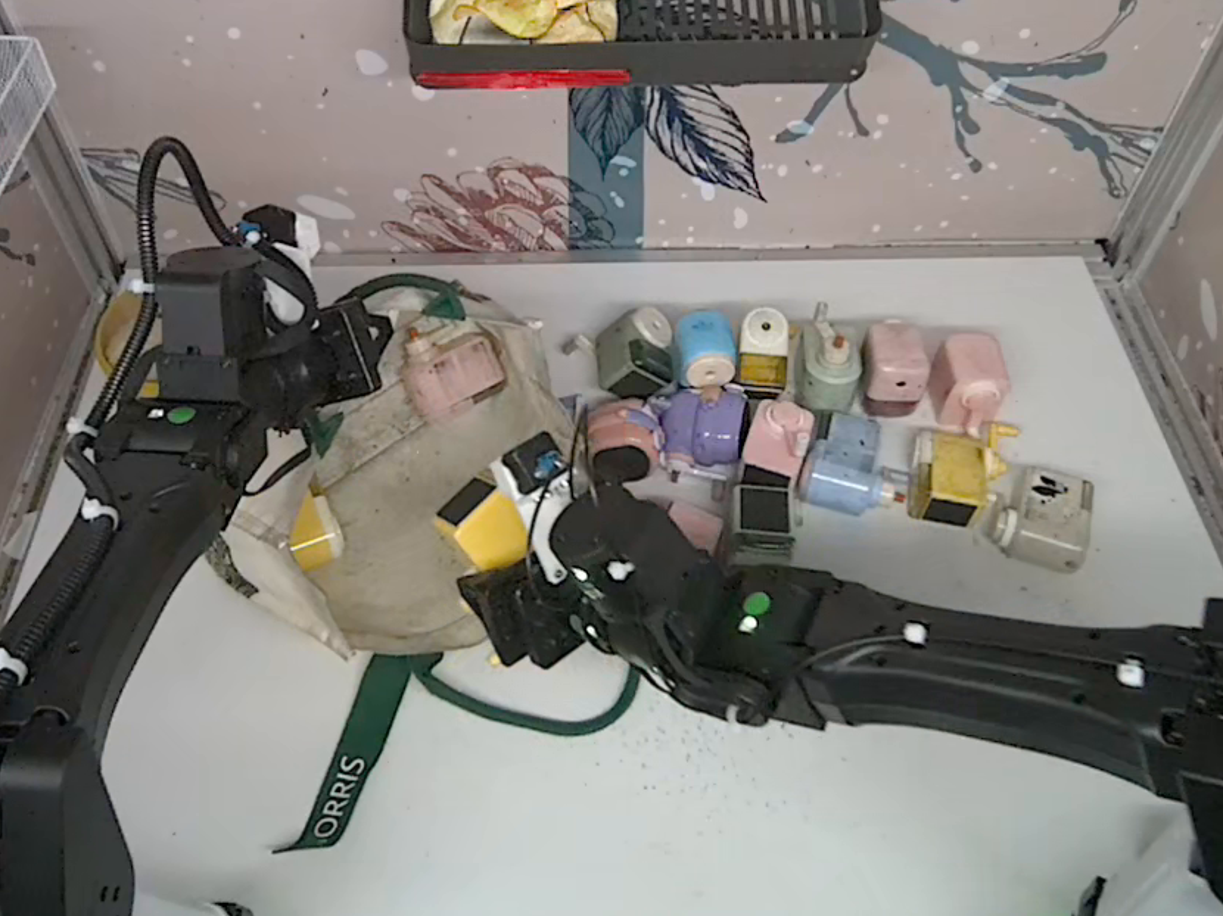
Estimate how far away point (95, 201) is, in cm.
120.8
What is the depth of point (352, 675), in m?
0.910
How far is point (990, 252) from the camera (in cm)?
126.8
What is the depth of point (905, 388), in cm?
104.5
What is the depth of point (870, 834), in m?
0.834
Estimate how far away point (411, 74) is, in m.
0.933
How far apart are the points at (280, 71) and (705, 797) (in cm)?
79.2
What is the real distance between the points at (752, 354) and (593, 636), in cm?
45.8
